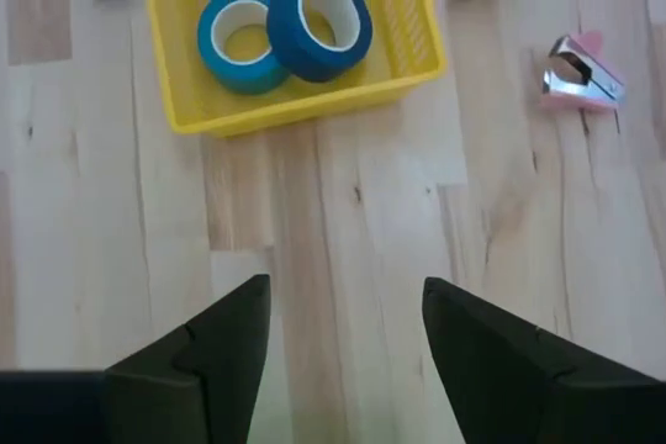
The forward distance from the fingertips along the gripper's axis to the pink staple remover is 164 mm.
In the pointing direction, the distance still to close between the jaws and the blue tape roll at x=316, y=61 is 151 mm.
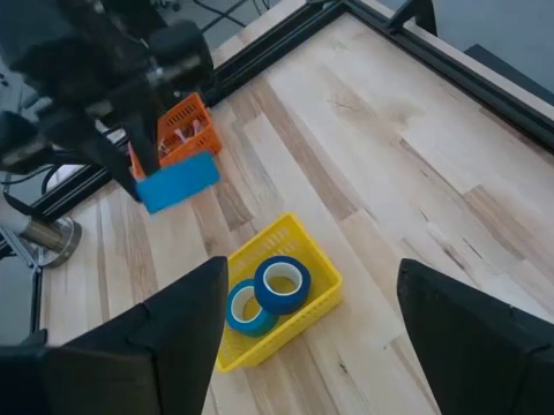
The forward distance from the fingertips along the gripper's axis to the yellow basket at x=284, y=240 is 308 mm.
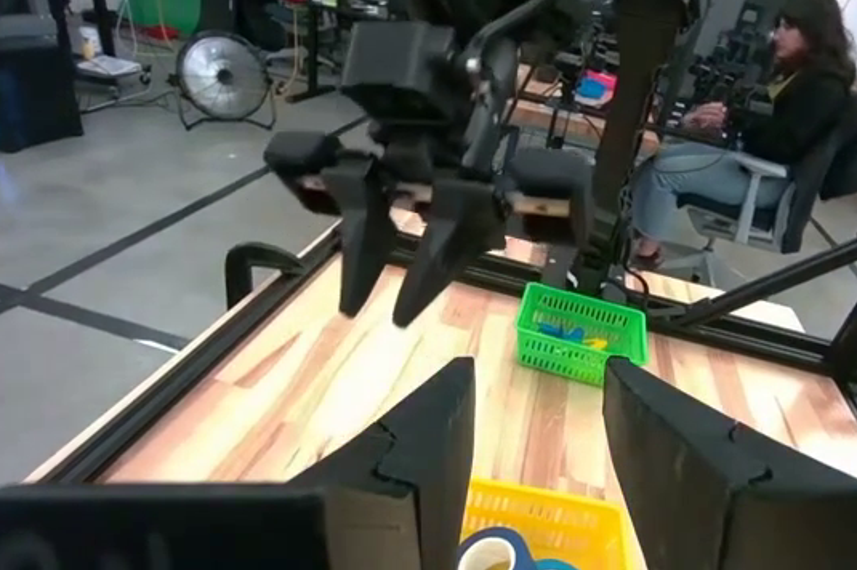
The forward distance from the fingertips along the gripper's axis to the orange basket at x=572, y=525 is 221 mm.
